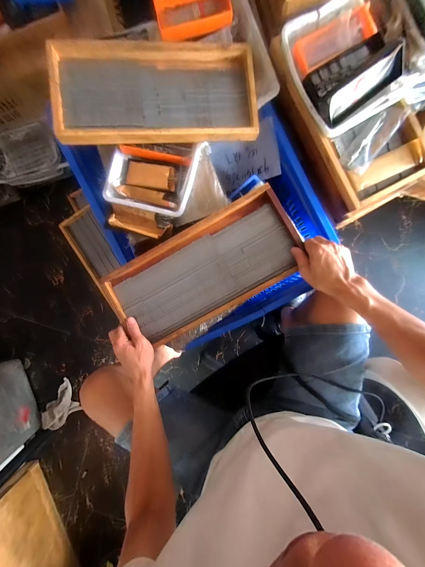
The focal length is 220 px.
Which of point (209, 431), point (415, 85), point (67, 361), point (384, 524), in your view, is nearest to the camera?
point (384, 524)

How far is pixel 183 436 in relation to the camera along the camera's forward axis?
51.5 centimetres

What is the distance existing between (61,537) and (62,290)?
1.162m

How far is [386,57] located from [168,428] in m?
0.916

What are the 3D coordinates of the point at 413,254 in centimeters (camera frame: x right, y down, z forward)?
(87.6, -12.7, 95.7)

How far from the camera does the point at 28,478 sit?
3.307 ft

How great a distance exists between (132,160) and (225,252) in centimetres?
32.8

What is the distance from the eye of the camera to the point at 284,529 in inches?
8.06

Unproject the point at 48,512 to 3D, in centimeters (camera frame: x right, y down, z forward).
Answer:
(-76.8, 107.2, 102.9)

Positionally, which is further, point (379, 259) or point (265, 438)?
point (379, 259)

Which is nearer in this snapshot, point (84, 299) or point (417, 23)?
point (417, 23)

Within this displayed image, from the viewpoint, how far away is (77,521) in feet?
3.545

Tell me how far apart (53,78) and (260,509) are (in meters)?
0.792

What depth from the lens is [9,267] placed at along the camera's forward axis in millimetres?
1046

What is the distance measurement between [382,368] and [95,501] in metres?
1.429

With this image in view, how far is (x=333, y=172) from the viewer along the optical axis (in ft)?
1.721

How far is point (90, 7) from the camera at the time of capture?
72.5 cm

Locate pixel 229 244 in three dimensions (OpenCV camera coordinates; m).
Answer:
(0.039, -0.086, 0.489)

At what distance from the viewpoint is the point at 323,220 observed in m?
0.571

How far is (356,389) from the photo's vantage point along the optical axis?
452 millimetres

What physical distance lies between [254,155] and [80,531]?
180.8cm

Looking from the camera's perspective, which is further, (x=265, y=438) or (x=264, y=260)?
(x=264, y=260)

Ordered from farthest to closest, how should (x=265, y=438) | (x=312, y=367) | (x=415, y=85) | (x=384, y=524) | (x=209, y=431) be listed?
(x=415, y=85), (x=209, y=431), (x=312, y=367), (x=265, y=438), (x=384, y=524)
